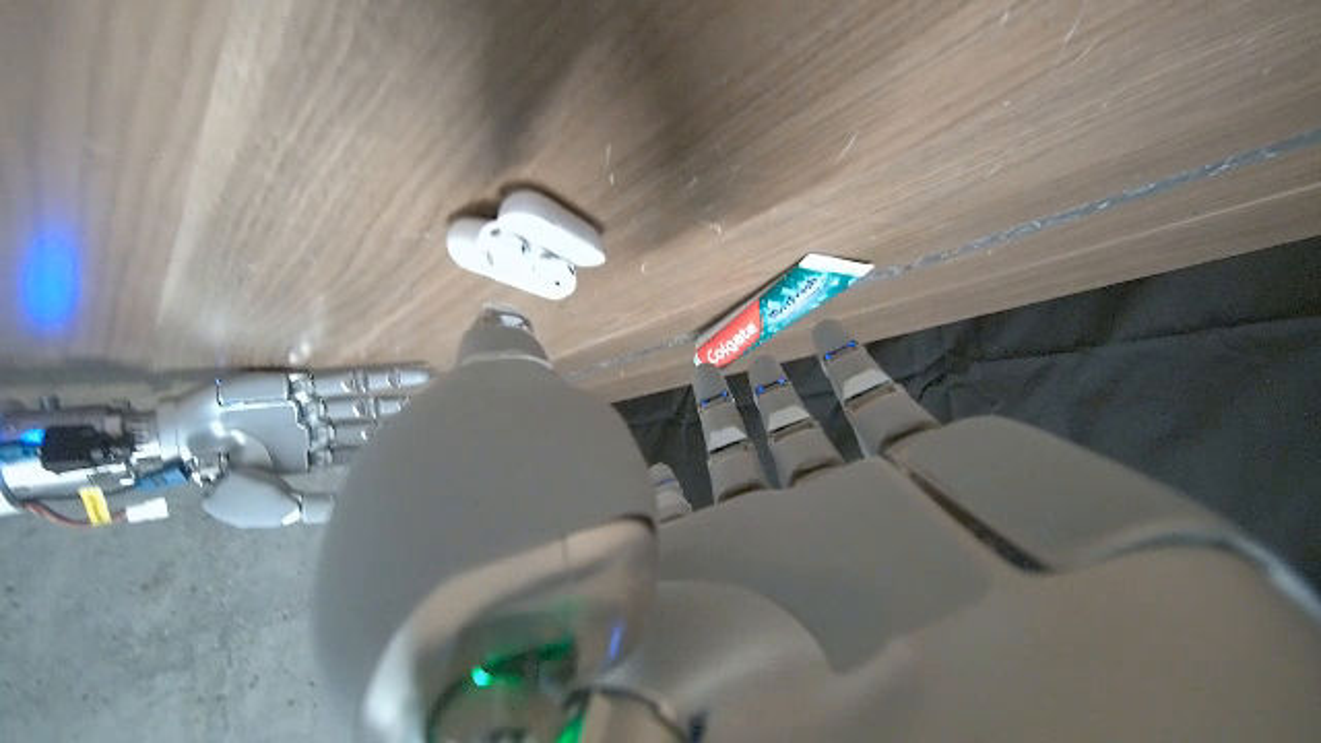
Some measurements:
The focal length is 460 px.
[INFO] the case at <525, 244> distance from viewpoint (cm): 20.4
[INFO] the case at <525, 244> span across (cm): 4.7
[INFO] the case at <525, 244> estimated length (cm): 6.7
